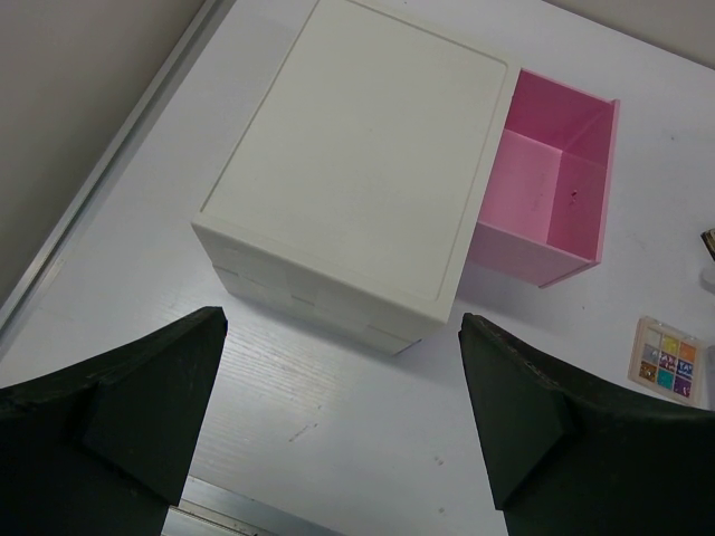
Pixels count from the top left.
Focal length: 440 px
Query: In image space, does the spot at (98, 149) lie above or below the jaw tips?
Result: Above.
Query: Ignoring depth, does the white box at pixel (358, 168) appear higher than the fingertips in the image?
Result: Yes.
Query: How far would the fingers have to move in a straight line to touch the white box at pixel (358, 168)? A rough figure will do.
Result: ~17 cm.
